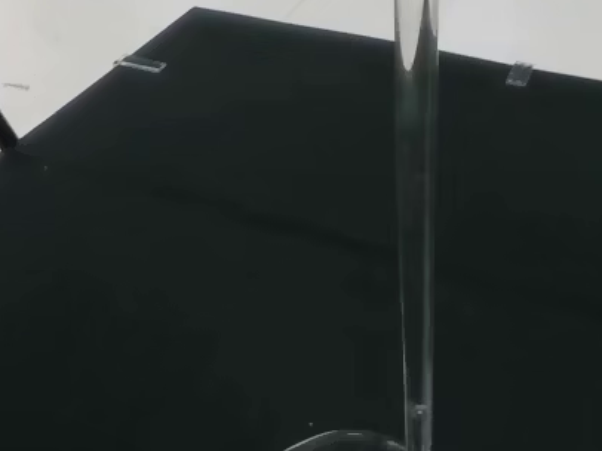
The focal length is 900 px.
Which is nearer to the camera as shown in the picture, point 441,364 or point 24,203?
point 441,364

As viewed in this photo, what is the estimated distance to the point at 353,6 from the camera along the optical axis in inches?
114.56

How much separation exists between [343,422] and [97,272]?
0.661 ft

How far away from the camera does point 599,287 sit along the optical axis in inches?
24.58

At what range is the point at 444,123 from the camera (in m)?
0.800

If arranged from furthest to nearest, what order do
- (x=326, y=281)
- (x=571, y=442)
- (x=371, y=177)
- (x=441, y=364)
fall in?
(x=371, y=177), (x=326, y=281), (x=441, y=364), (x=571, y=442)

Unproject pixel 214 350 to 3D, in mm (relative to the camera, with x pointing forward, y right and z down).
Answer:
(550, -53, 76)

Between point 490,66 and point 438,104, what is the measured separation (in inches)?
4.38

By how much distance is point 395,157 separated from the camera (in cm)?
74.9

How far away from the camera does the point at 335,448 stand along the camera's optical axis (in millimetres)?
375

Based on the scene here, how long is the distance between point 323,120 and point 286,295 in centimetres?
24.3

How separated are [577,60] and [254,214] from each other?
7.027ft

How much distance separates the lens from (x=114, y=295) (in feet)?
1.923

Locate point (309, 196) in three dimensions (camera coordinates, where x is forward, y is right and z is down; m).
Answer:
(0.695, 0.006, -0.022)

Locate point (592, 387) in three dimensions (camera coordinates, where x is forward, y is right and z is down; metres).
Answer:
(0.545, 0.168, 0.094)

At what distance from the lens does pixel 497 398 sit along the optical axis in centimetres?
53.4

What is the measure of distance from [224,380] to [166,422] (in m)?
0.045

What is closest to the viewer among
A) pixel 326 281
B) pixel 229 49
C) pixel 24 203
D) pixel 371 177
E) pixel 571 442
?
pixel 571 442

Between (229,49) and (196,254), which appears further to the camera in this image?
(229,49)

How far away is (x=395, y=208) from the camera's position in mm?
689

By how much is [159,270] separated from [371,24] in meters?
2.309

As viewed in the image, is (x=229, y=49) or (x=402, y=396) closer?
(x=402, y=396)

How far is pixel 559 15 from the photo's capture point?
2842mm
